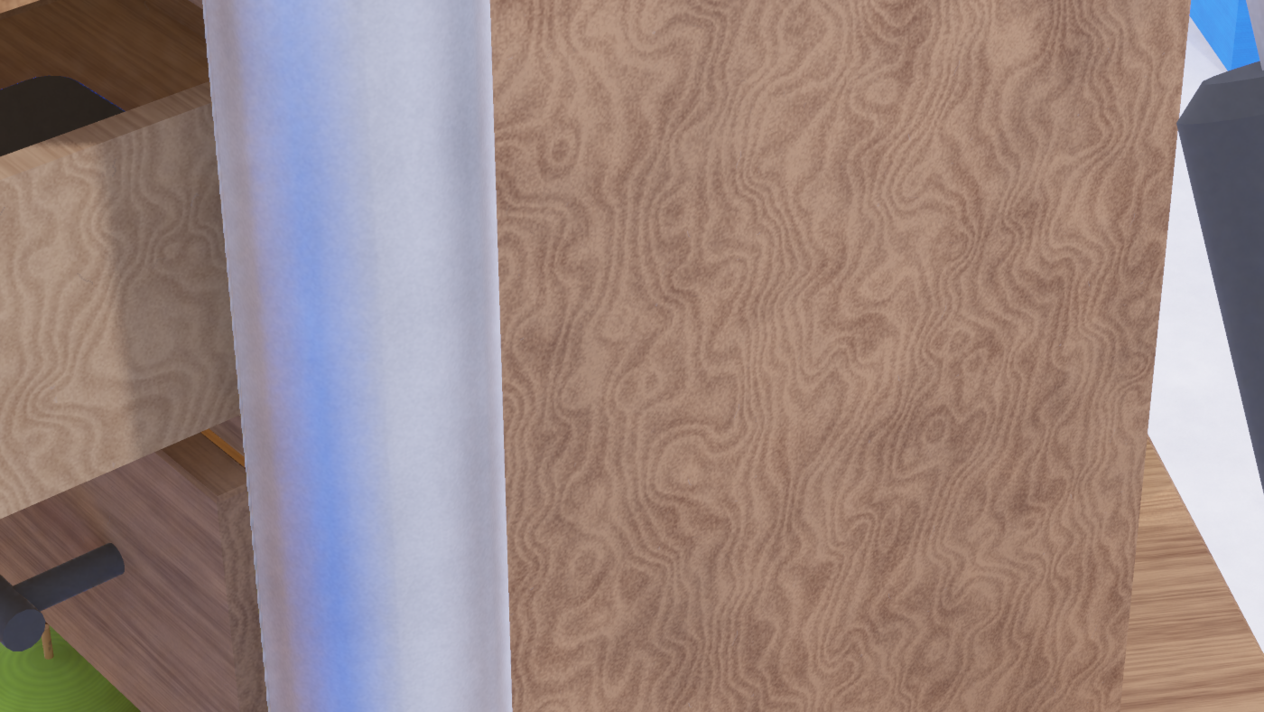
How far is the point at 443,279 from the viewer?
1.624ft

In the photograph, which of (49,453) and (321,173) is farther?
(49,453)

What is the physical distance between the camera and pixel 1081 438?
31.50 inches

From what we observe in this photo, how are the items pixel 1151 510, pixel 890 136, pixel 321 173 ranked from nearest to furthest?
1. pixel 321 173
2. pixel 890 136
3. pixel 1151 510

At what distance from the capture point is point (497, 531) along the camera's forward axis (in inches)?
21.24

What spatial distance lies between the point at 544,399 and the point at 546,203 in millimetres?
49

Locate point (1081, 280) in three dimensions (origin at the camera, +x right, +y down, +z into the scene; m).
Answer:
(0.117, -0.020, 0.769)

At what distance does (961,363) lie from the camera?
750 millimetres

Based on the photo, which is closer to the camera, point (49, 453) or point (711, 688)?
point (49, 453)

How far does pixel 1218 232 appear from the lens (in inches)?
10.60

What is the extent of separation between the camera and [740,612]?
2.411 ft

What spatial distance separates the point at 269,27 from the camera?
1.525 feet

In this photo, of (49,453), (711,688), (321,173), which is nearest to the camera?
(321,173)

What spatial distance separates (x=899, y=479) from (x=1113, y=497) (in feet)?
0.31

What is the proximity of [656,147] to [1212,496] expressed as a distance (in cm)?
146.8

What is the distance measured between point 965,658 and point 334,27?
0.40m

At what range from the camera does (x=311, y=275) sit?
48.9 centimetres

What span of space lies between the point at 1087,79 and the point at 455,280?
0.28m

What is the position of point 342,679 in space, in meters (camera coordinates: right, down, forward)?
(-0.053, 0.059, 0.538)

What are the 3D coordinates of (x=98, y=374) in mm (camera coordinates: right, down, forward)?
(-108, 4, 603)

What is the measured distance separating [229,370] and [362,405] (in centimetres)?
12.8

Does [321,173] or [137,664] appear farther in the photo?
[137,664]

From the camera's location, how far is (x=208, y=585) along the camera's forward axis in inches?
25.83
